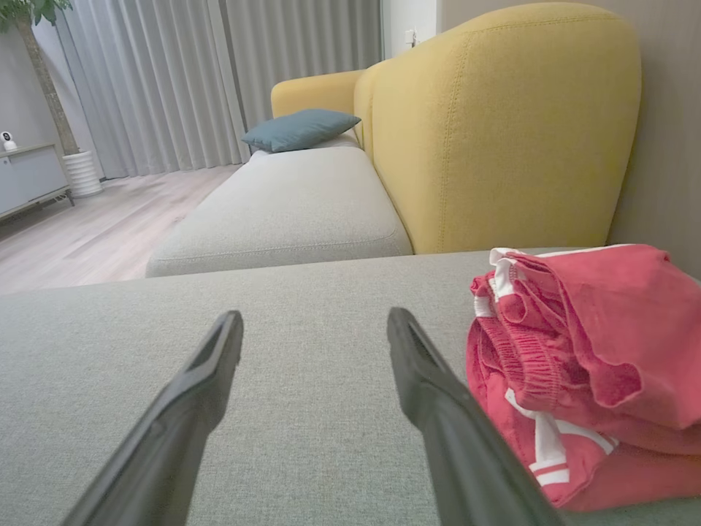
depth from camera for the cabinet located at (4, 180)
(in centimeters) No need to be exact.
212 centimeters

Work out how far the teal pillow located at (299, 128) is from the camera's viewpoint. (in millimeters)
1740 millimeters

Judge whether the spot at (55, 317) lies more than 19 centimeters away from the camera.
yes

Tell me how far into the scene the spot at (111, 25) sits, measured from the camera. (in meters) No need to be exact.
3.20 meters

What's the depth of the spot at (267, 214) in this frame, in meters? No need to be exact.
0.79 meters

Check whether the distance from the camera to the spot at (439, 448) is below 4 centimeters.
no

